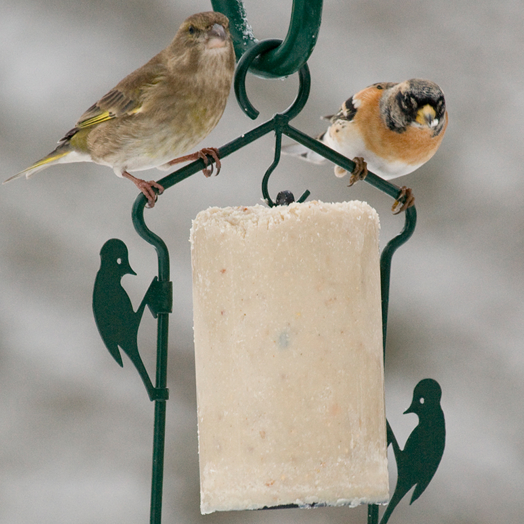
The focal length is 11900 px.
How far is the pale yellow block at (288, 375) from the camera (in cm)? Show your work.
Edges: (292, 202), (304, 507)
Real size ≈ 15.0 cm
Size in pixels = √((304 − 292)² + (507 − 202)²) = 305 px
Depth = focal length × real size / size in pixels = 11900 × 15.0 / 305 = 585.2 cm
